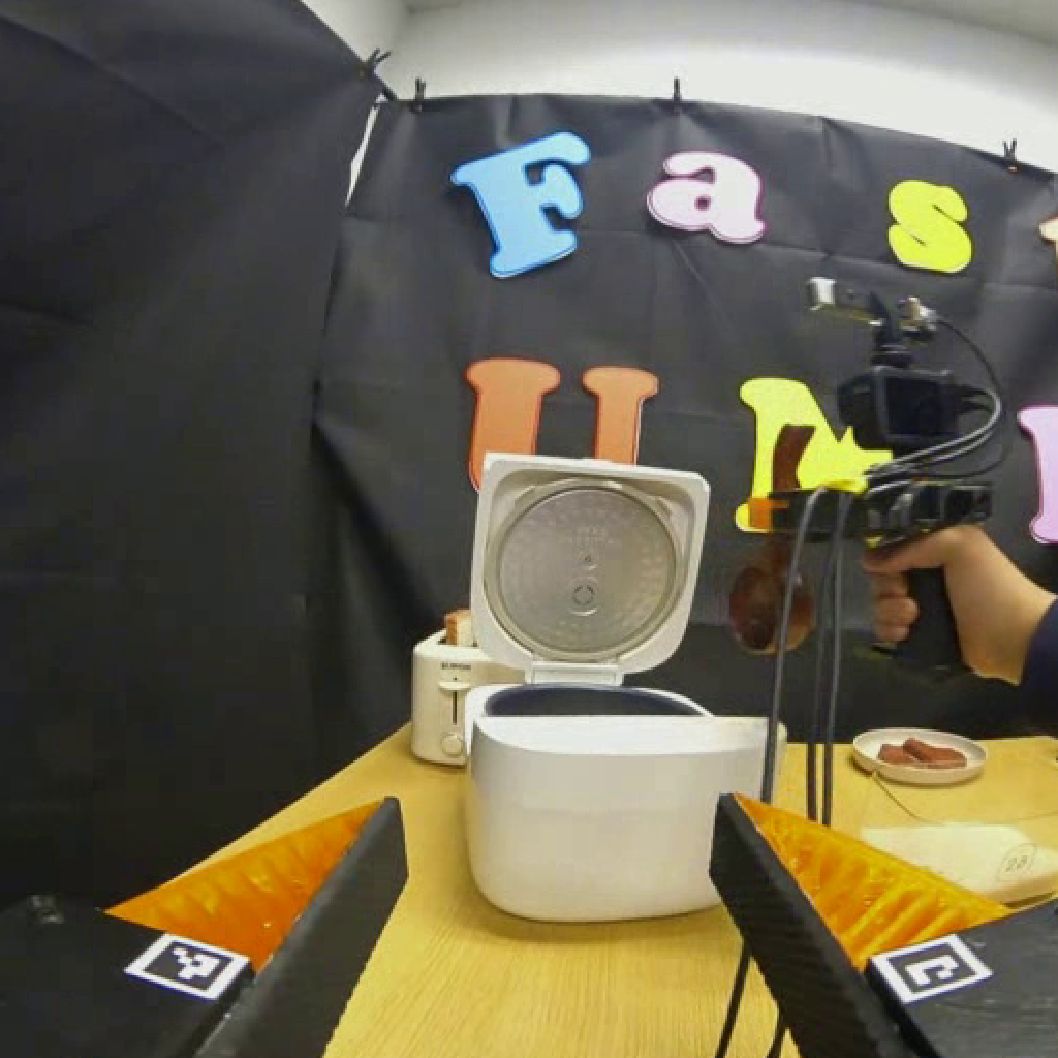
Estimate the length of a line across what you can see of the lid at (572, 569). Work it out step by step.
Actual size: about 23.1 cm
Edge pixels: (472, 562), (696, 579)
Size in the image = sqrt((696 - 472)^2 + (579 - 562)^2) = 225 px
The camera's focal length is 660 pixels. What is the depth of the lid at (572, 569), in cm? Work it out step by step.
Depth = focal length * actual size / size in the image = 660 * 23.1 / 225 = 67.8 cm
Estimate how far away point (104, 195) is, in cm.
57.4
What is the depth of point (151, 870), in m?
0.679
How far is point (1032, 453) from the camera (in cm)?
104.2
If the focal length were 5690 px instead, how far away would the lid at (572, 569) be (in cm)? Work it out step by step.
Depth = focal length * actual size / size in the image = 5690 * 23.1 / 225 = 584.2 cm
